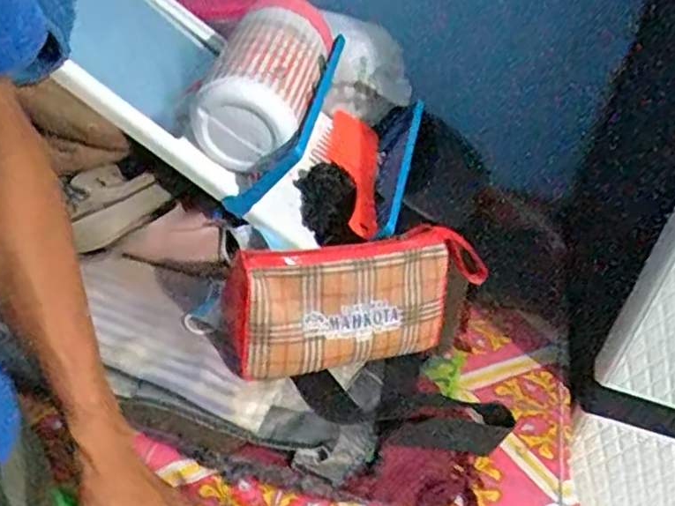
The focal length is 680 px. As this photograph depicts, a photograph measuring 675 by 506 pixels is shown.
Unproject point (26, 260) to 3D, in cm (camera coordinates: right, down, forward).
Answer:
(-19.6, 0.5, 41.9)

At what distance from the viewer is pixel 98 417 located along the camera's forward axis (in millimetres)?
438

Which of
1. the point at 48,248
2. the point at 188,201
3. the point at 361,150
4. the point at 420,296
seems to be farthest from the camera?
the point at 361,150

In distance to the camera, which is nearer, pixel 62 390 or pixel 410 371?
pixel 62 390

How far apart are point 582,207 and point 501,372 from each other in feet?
0.605

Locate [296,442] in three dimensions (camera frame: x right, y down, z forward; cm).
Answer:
(-3.5, 16.1, 57.4)

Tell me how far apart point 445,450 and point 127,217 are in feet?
1.303

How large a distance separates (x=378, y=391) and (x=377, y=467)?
2.79 inches

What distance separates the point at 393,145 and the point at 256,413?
1.331 ft

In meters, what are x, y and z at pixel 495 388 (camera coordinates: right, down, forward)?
(0.157, 0.135, 0.679)

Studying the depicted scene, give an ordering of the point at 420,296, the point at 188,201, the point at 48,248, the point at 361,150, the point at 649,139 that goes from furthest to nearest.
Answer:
the point at 361,150 → the point at 188,201 → the point at 420,296 → the point at 649,139 → the point at 48,248

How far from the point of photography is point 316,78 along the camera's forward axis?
65.9cm

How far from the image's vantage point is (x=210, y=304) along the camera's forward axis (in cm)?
67.9

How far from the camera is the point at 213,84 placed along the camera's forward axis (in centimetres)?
59.8

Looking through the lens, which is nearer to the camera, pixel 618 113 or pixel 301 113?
pixel 618 113

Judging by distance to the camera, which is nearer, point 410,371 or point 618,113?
point 618,113

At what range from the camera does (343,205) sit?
26.90 inches

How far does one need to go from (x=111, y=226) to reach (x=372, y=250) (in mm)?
298

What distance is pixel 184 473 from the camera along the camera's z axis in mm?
563

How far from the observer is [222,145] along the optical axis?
2.060 ft

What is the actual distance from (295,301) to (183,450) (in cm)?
15.8

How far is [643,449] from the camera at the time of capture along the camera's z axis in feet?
2.282

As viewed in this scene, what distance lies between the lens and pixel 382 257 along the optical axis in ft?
1.921
